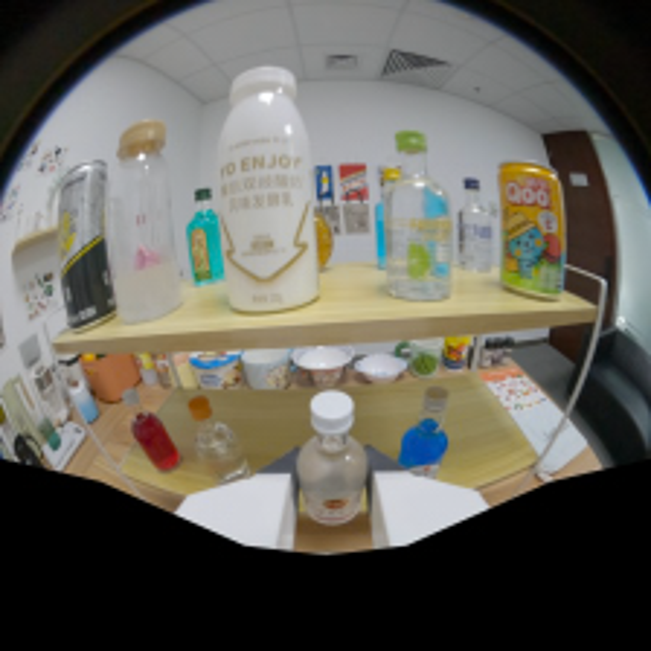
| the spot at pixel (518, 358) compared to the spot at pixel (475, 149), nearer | spot at pixel (475, 149) |
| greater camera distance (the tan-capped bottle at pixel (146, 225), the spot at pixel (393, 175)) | spot at pixel (393, 175) |
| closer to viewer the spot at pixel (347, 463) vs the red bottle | spot at pixel (347, 463) |
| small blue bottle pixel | (204, 239) |
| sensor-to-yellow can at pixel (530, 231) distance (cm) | 10.9 |
